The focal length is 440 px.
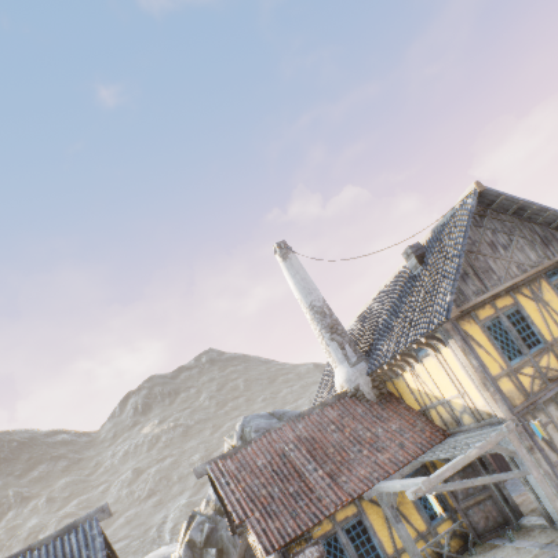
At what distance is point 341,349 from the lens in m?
16.0

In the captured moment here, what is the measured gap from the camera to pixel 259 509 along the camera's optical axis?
11.9 metres

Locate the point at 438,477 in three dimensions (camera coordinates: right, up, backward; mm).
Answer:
(3736, -4656, -9760)

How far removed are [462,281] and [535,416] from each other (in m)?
3.99

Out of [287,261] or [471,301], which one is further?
[287,261]

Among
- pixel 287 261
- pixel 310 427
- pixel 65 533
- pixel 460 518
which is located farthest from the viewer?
pixel 287 261

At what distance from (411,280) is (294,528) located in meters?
8.66

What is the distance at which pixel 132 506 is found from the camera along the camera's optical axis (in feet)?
208

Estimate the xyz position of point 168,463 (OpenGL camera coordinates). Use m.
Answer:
(-19.33, -32.74, -74.86)

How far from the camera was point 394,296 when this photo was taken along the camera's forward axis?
16178mm

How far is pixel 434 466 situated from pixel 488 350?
4.12 metres

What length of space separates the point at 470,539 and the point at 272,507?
19.1 feet

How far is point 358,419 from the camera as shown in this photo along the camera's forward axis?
571 inches

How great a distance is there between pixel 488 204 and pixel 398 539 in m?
10.2

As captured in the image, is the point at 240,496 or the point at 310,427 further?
the point at 310,427

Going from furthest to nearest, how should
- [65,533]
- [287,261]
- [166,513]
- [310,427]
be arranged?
[166,513] → [287,261] → [310,427] → [65,533]

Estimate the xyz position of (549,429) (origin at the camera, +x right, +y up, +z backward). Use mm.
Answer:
(6994, -3918, -10895)

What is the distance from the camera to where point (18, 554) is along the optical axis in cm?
1101

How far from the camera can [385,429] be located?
45.6ft

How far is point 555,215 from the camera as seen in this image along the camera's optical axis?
13.3m

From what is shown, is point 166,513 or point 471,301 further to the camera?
point 166,513

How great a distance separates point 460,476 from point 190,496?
54619 mm

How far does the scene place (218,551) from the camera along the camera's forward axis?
18286 millimetres
